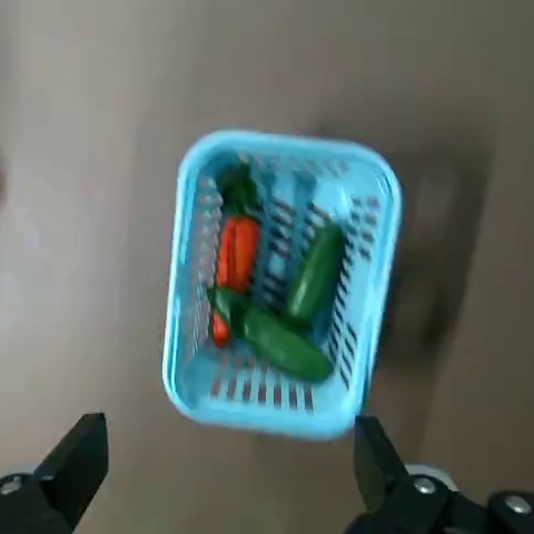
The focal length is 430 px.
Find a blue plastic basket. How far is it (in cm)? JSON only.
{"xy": [312, 180], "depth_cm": 52.7}
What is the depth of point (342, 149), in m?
0.374
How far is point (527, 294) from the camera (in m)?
0.538
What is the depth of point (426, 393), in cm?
56.8
